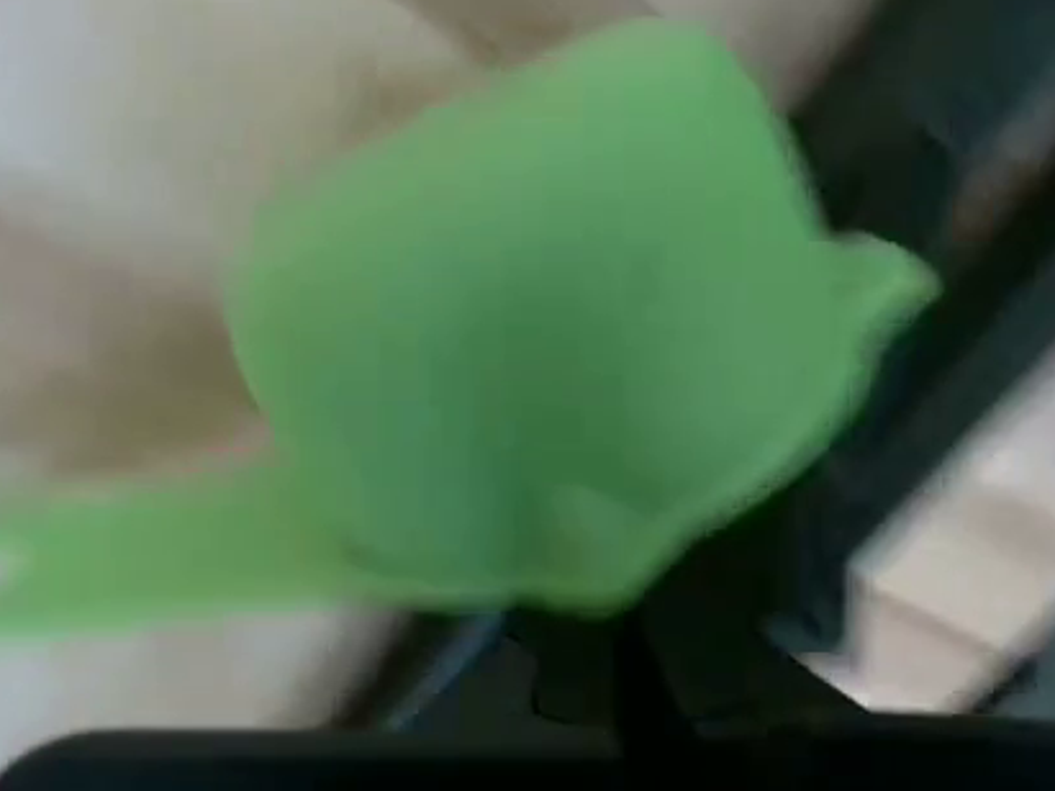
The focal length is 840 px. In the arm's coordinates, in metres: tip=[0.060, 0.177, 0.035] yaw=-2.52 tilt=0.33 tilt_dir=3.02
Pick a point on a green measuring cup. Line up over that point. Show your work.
Green measuring cup: at (527, 417)
Where the gripper would land: (506, 383)
Error right in the image ≈ -0.009 m, ignoring height (the point only appears right of the landing spot because of the viewpoint)
Error up in the image ≈ 0.024 m, ignoring height (the point only appears below the landing spot because of the viewpoint)
Image right, in the arm's axes = (cos(yaw), sin(yaw)) = (cos(-2.52), sin(-2.52)) = (-0.813, -0.582)
Image up, in the arm's axes = (-sin(yaw), cos(yaw)) = (0.582, -0.813)
Move = error right × image right + error up × image up = -0.009 × (-0.813, -0.582) + 0.024 × (0.582, -0.813) = (0.021, -0.014) m
New position = tip + move = (0.060, 0.177) + (0.021, -0.014) = (0.081, 0.163) m
Length of the move = √(0.021² + (-0.014)²) = 0.025 m
Already lined up (within 0.02 m)? 0.025 ≥ 0.02, so no
